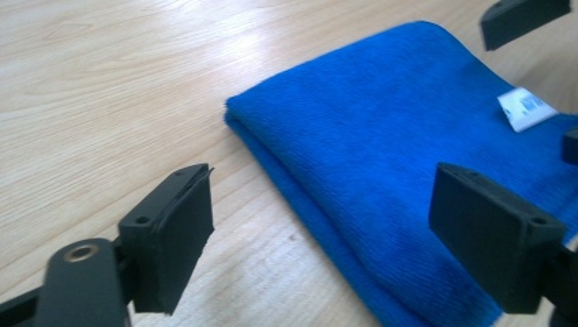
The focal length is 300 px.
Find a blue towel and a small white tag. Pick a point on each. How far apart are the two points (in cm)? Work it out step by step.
Blue towel: pixel (349, 124), depth ~ 14.9 cm
Small white tag: pixel (526, 111), depth ~ 15.5 cm
Difference in the image plane ~ 9.6 cm
Depth difference = 15.5 - 14.9 = 0.6 cm
Distance = sqrt(difference in the image plane**2 + depth difference**2) = sqrt(9.6**2 + 0.6**2) = 9.6 cm
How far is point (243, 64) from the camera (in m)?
0.201
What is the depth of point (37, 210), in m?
0.135
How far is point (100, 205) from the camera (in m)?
0.138
